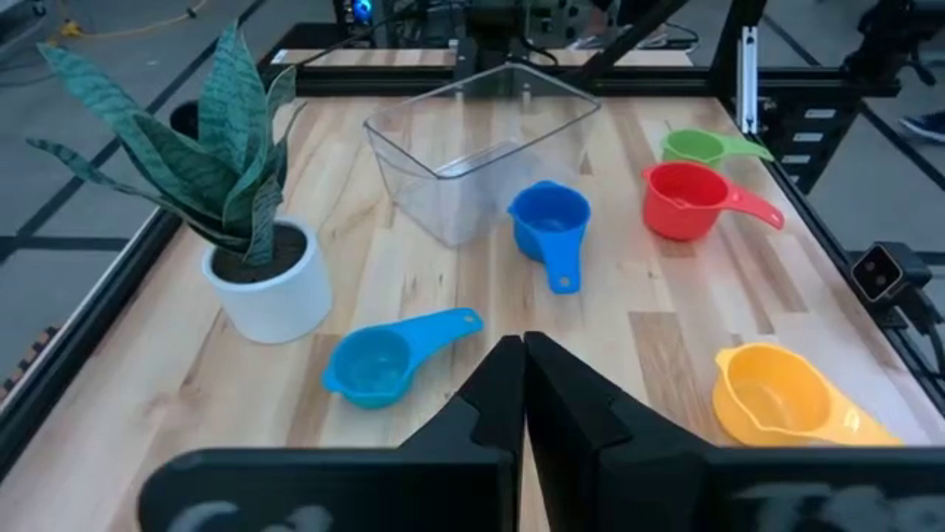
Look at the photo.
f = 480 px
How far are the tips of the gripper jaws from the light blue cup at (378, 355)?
31.1 centimetres
